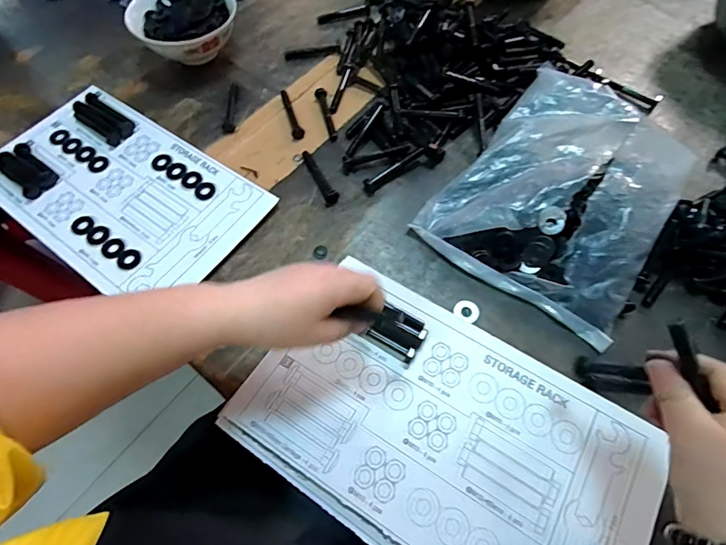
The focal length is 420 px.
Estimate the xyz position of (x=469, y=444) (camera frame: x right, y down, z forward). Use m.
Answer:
(0.089, 0.144, 0.355)

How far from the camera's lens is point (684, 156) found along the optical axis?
446 millimetres

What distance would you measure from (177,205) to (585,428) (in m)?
0.467

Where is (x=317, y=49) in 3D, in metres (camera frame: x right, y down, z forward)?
(-0.064, -0.319, 0.604)

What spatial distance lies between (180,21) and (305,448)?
0.544 metres

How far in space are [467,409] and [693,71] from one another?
0.577 meters

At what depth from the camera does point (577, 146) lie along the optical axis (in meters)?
0.438

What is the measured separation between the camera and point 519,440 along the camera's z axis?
14.06 inches

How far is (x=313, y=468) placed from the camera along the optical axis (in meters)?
0.345

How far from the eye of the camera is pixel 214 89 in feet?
1.886

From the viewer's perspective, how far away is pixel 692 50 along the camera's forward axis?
60.6 centimetres

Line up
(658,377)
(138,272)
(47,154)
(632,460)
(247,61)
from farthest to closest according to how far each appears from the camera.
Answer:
(247,61)
(47,154)
(138,272)
(632,460)
(658,377)

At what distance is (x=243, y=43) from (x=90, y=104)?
0.740 feet

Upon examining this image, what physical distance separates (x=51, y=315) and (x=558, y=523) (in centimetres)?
39.0

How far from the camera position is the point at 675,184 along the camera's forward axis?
0.439 m

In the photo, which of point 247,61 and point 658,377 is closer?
point 658,377

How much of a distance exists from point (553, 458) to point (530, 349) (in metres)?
0.097

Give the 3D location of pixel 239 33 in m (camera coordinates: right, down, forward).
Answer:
(-0.184, -0.357, 0.632)

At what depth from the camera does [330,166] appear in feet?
1.667

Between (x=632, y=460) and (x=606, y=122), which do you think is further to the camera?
(x=606, y=122)

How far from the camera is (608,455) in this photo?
0.351 m

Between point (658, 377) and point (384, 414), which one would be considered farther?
point (384, 414)

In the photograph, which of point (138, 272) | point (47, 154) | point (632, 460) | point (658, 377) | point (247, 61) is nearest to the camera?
point (658, 377)
